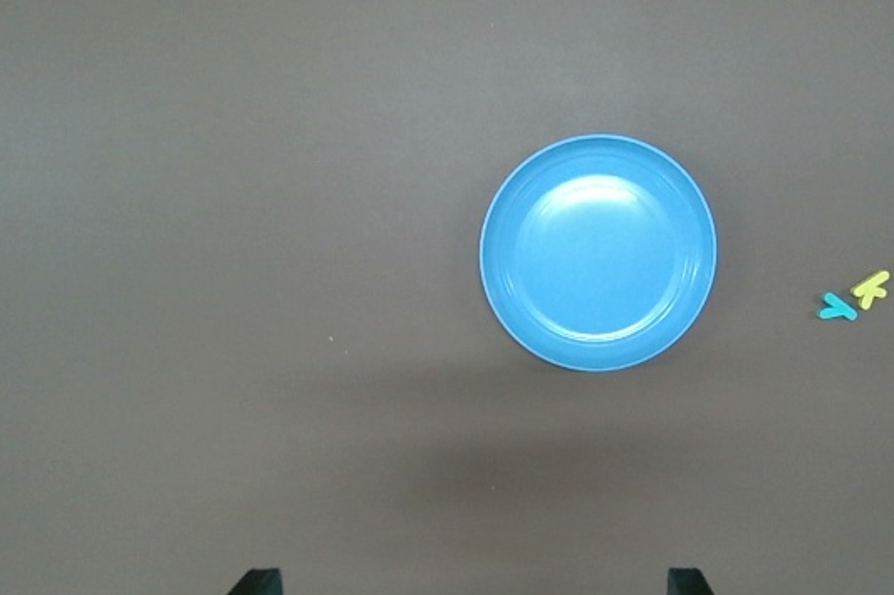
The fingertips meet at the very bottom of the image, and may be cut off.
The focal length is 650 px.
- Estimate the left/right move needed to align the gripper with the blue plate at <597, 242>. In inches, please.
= 3.1 right
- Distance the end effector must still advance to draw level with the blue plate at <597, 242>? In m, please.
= 0.406
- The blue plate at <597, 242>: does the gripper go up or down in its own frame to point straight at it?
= up
